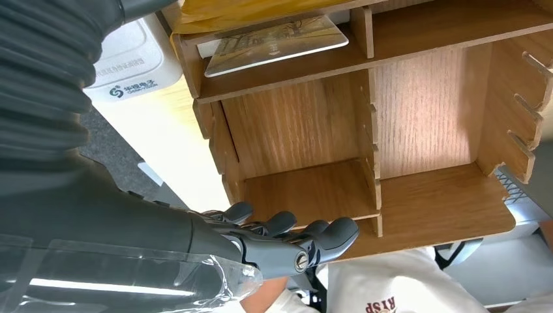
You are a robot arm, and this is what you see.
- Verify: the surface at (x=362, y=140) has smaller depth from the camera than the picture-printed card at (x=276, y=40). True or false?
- false
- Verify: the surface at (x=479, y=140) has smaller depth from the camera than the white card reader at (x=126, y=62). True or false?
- false
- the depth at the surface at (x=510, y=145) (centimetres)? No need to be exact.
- about 19cm
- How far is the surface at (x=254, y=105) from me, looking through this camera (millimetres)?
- about 206mm
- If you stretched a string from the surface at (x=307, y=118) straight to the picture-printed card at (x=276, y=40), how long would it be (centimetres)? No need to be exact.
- about 10cm
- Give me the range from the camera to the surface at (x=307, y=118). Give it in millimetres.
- about 212mm
